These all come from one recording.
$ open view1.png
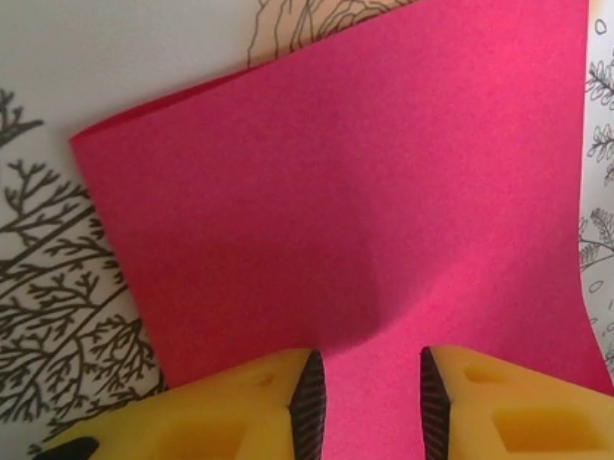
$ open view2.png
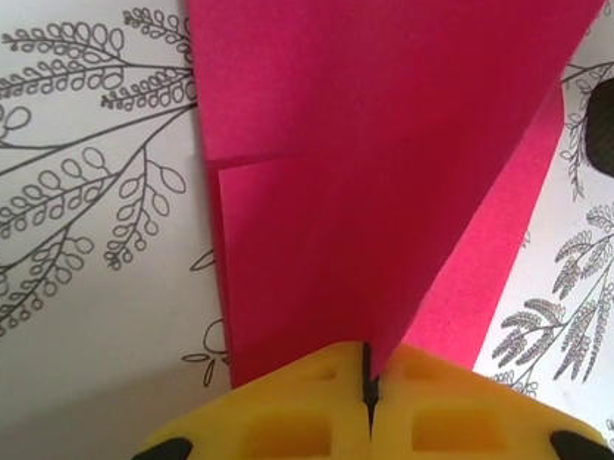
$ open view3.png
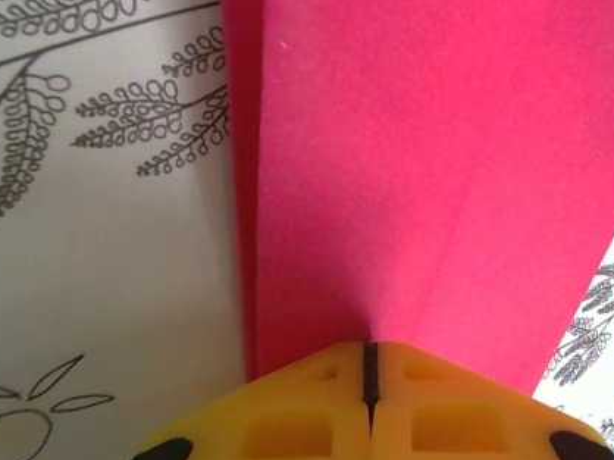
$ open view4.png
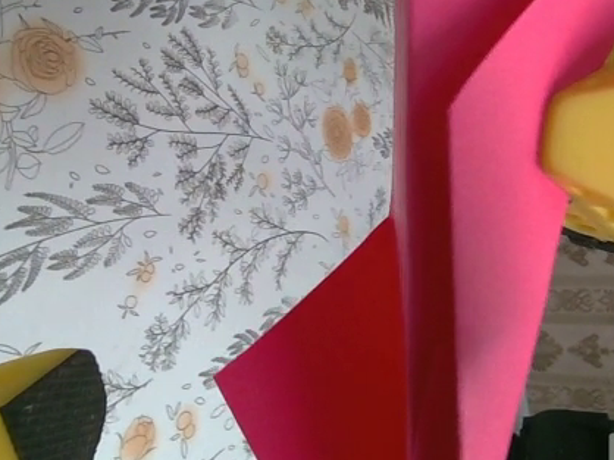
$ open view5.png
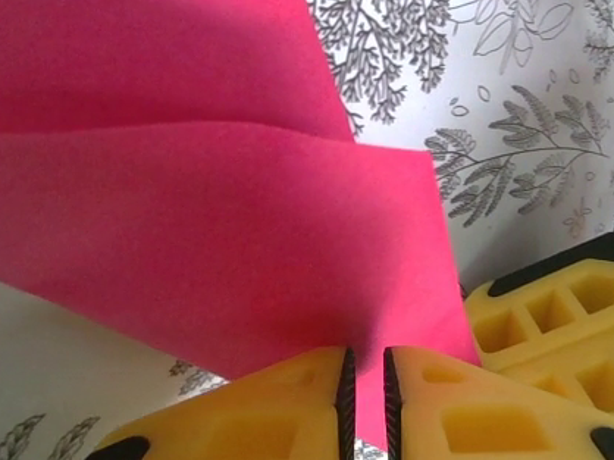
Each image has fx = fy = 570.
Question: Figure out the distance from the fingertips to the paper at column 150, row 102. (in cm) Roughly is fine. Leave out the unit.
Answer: 5

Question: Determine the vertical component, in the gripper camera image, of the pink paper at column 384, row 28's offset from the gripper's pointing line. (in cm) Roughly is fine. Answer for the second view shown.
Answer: 5 up

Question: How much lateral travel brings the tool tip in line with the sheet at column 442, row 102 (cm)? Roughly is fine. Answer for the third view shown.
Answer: 1 to the right

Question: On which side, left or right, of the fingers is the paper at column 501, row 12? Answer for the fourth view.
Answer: right

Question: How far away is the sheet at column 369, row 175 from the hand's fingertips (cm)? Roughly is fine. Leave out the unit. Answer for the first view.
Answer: 3

